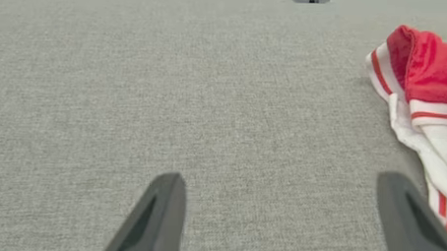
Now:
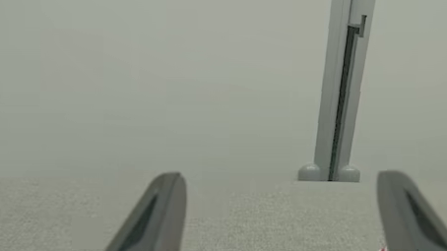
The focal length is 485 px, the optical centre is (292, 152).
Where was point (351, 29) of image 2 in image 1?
out of view
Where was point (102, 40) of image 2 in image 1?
out of view
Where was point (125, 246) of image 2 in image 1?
on the gripper
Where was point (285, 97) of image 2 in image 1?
out of view
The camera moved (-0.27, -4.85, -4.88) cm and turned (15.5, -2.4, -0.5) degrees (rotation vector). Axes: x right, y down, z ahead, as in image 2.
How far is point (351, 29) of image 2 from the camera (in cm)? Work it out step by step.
Match in image 1: out of view, so can't triangulate
Depth ≈ 77.9 cm
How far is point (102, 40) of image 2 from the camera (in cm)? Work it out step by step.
Match in image 1: out of view, so can't triangulate
Depth ≈ 73.8 cm
